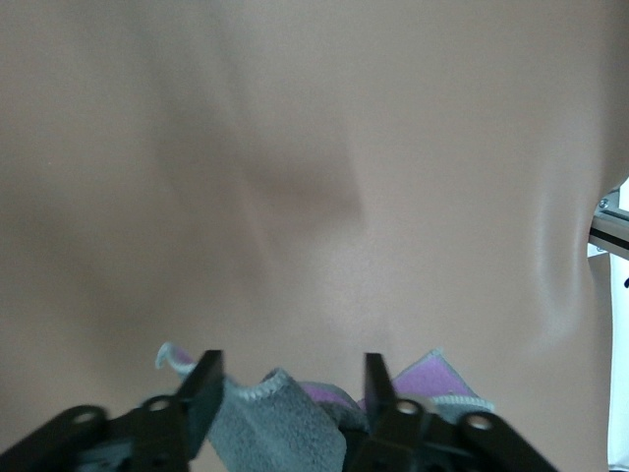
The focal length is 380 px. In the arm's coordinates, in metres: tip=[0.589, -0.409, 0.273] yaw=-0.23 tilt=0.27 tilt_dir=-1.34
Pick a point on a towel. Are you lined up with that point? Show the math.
Towel: at (285, 427)
Going straight down, the gripper lands at: (293, 384)
Offset right in the image ≈ -0.005 m
Offset up in the image ≈ -0.006 m
Image right, in the arm's axes = (cos(yaw), sin(yaw)) = (cos(-0.23), sin(-0.23)) = (0.974, -0.228)
Image up, in the arm's axes = (-sin(yaw), cos(yaw)) = (0.228, 0.974)
Move = offset right × image right + offset up × image up = -0.005 × (0.974, -0.228) + (-0.006) × (0.228, 0.974) = (-0.006, -0.005) m
Goal = tip + move = (0.589, -0.409) + (-0.006, -0.005) = (0.583, -0.414) m
Length of the move = √((-0.006)² + (-0.005)²) = 0.008 m
Lined up (within 0.02 m)? 0.008 < 0.02, so yes
